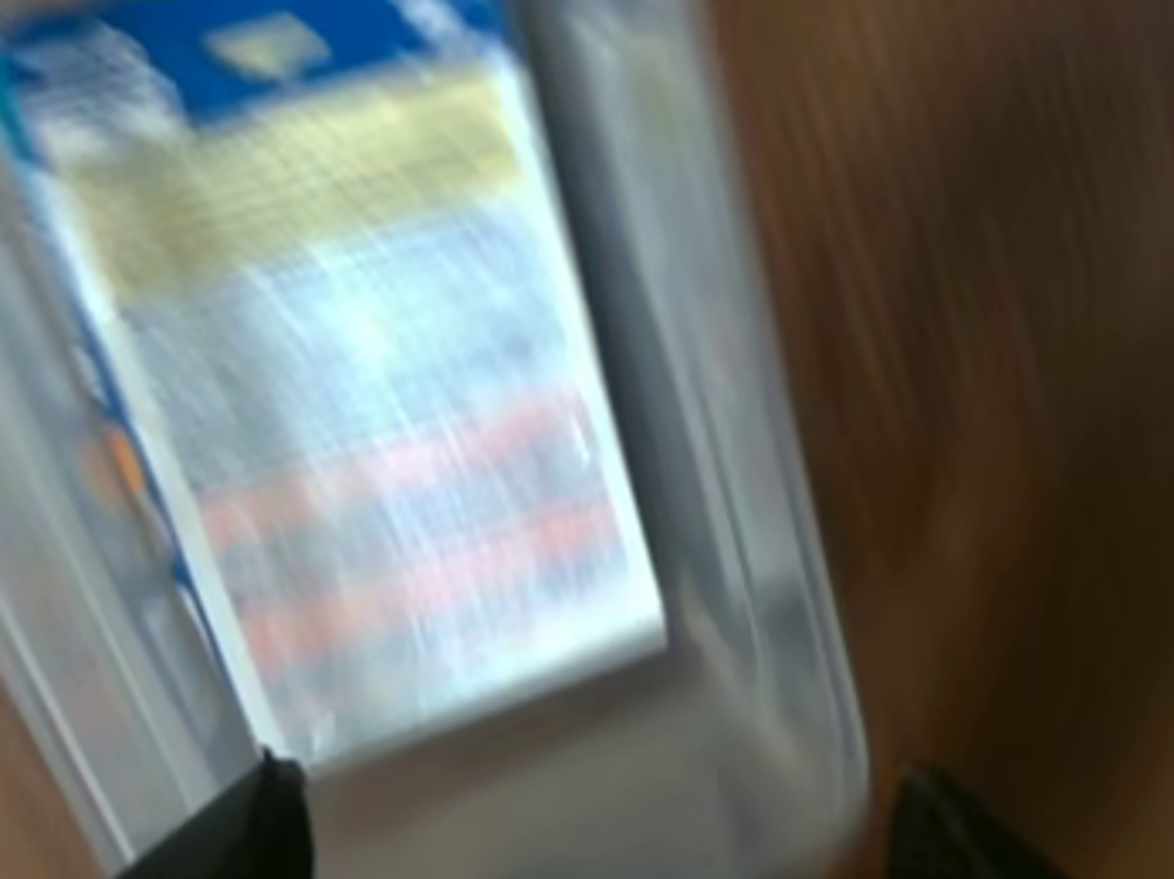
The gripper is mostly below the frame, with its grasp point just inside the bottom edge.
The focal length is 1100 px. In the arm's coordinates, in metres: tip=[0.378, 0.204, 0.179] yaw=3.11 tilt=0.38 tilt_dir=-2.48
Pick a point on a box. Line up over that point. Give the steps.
Box: pixel (356, 349)
Spot straight below the gripper: (393, 471)
Offset right in the picture ≈ -0.008 m
Offset up in the picture ≈ 0.027 m
Picture right, in the arm's axes = (cos(yaw), sin(yaw)) = (cos(3.11), sin(3.11)) = (-1.000, 0.032)
Picture up, in the arm's axes = (-sin(yaw), cos(yaw)) = (-0.032, -1.000)
Move = offset right × picture right + offset up × picture up = -0.008 × (-1.000, 0.032) + 0.027 × (-0.032, -1.000) = (0.007, -0.027) m
Target = tip + move = (0.378, 0.204) + (0.007, -0.027) = (0.385, 0.177) m
Length of the move = √(0.007² + (-0.027)²) = 0.028 m
Lined up already (within 0.02 m)? 0.028 ≥ 0.02, so no
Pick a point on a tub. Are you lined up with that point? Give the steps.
Tub: pixel (762, 637)
Spot straight below the gripper: (393, 471)
Offset right in the picture ≈ 0.106 m
Offset up in the picture ≈ -0.063 m
Picture right, in the arm's axes = (cos(yaw), sin(yaw)) = (cos(3.11), sin(3.11)) = (-1.000, 0.032)
Picture up, in the arm's axes = (-sin(yaw), cos(yaw)) = (-0.032, -1.000)
Move = offset right × picture right + offset up × picture up = 0.106 × (-1.000, 0.032) + (-0.063) × (-0.032, -1.000) = (-0.104, 0.066) m
Target = tip + move = (0.378, 0.204) + (-0.104, 0.066) = (0.274, 0.270) m
Length of the move = √((-0.104)² + 0.066²) = 0.123 m
Lined up (within 0.02 m)? 0.123 ≥ 0.02, so no
